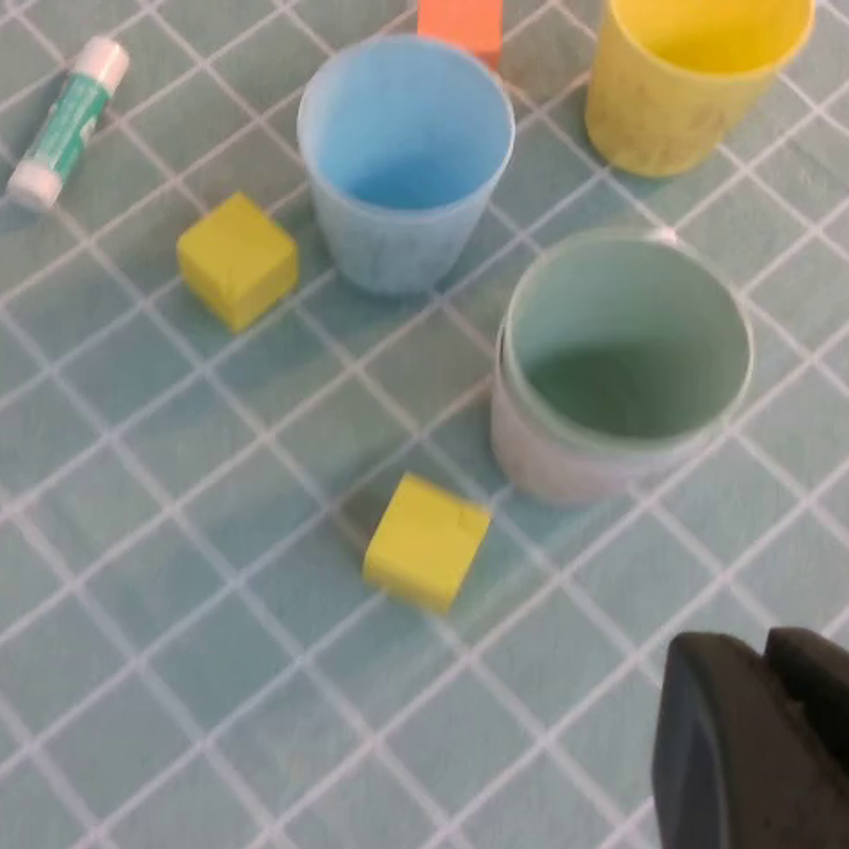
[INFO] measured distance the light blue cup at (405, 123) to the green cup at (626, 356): 0.126 m.
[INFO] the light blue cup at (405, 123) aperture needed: 0.074 m.
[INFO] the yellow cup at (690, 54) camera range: 0.467 m.
